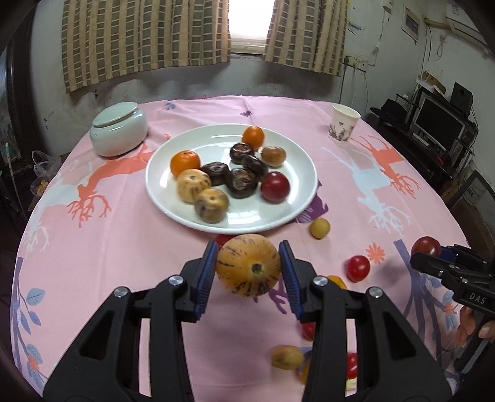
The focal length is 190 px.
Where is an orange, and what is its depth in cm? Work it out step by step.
Position in the image: (182, 161)
Edges: (170, 167), (199, 156)
Span in the image = √((199 − 170)² + (167 − 156)²) = 31 px
Physical span ≈ 4.5 cm
Distance = focal length × physical span ÷ span in the image = 190 × 4.5 ÷ 31 = 27.6 cm
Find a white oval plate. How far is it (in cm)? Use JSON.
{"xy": [248, 215], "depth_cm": 23.9}
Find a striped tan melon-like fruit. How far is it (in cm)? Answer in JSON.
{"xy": [248, 261], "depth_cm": 10.6}
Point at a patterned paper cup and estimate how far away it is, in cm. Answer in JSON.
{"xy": [344, 119], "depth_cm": 35.9}
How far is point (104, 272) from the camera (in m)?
0.163
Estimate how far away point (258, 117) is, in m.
0.446
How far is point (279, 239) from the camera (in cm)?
22.4
